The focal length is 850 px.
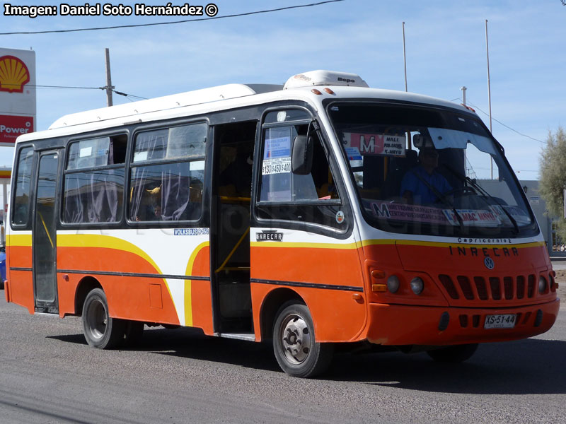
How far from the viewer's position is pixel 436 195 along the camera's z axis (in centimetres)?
820

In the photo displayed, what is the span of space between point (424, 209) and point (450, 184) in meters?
0.52

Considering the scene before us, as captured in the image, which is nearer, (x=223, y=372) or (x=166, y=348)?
(x=223, y=372)

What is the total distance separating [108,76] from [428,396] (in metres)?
24.9

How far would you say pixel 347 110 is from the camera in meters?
8.38

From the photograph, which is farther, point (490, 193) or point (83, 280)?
point (83, 280)

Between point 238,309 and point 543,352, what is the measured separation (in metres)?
3.66

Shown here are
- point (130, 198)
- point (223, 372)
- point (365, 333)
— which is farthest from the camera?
point (130, 198)

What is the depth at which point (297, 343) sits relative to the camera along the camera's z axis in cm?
849

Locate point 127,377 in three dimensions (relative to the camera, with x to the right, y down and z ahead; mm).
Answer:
(-1613, 1715, 8875)

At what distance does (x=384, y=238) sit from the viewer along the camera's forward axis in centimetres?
768

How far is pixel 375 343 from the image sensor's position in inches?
306

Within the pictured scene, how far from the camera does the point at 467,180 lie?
336 inches

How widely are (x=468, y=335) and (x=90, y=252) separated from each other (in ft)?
18.6

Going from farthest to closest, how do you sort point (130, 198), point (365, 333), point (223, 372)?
point (130, 198) → point (223, 372) → point (365, 333)

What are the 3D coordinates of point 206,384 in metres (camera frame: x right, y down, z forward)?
(-0.74, 1.69, 8.36)

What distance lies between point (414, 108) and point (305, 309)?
7.63 feet

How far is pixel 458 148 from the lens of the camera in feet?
29.0

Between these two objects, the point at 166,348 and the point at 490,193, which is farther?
the point at 166,348

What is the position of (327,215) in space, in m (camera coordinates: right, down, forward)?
(0.42, 0.03, 8.12)

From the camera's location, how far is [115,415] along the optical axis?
272 inches

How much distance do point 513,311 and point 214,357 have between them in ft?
12.9

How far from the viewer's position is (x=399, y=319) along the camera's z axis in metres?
7.59
